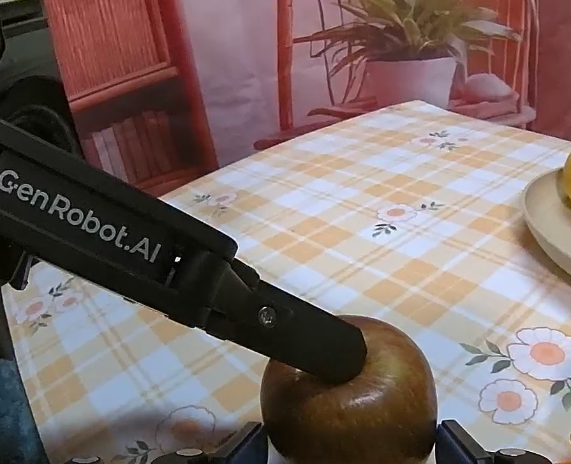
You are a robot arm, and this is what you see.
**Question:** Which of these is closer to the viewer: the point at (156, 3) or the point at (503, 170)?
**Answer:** point at (503, 170)

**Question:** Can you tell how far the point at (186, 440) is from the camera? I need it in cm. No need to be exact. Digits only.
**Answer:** 20

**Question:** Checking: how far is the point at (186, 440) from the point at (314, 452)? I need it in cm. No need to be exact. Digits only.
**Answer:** 11

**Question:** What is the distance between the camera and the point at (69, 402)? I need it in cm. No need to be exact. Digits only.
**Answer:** 24

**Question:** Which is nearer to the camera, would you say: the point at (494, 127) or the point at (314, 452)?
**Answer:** point at (314, 452)

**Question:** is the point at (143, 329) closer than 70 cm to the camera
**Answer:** Yes.

